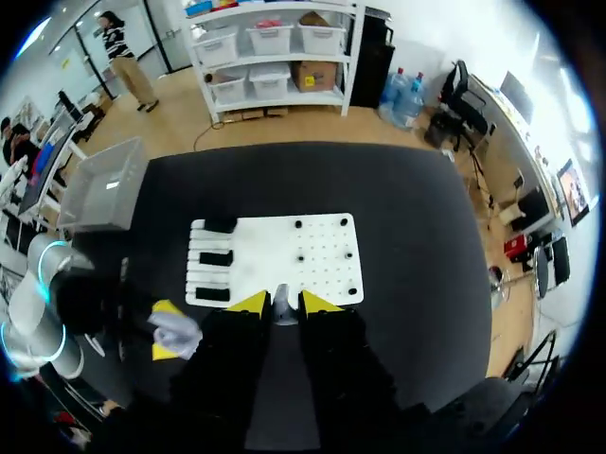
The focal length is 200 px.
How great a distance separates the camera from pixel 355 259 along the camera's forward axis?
1.046 feet

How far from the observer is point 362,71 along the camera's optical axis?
1253 mm

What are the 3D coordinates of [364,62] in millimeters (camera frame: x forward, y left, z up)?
(1165, -589, 1281)

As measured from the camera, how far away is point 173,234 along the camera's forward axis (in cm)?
34.8

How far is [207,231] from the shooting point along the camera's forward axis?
0.341 meters

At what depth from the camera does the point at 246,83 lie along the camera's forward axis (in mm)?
1320

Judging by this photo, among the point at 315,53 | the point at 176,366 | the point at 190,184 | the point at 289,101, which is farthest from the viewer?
the point at 289,101

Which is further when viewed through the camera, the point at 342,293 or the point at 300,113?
the point at 300,113

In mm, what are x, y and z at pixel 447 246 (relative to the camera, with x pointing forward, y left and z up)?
(328, -331, -55)

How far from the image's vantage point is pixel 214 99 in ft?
4.606

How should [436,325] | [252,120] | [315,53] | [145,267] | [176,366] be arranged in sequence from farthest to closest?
1. [252,120]
2. [315,53]
3. [145,267]
4. [436,325]
5. [176,366]

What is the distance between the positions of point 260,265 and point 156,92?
3.236m

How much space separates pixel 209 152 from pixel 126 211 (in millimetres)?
245

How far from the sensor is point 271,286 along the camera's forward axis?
0.305m

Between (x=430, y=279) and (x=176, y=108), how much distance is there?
8.280ft

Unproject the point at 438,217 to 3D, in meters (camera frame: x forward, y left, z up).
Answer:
(0.355, -0.325, 0.008)

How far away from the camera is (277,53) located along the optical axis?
3.331 ft

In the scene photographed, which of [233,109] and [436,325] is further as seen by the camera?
[233,109]

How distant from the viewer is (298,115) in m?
1.562

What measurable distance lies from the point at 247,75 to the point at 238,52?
270 mm

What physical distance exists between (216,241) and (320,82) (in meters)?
1.636

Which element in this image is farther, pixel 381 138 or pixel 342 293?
pixel 381 138

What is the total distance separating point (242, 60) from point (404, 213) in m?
1.399
